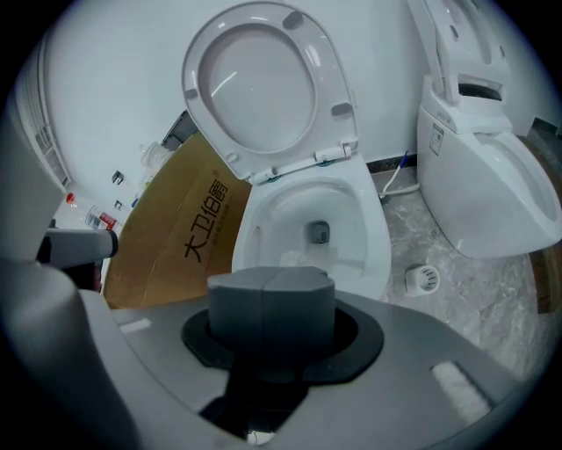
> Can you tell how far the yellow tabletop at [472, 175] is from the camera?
I can't tell, because I don't see any yellow tabletop.
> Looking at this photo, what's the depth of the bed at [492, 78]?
This image doesn't seem to have a bed in it.
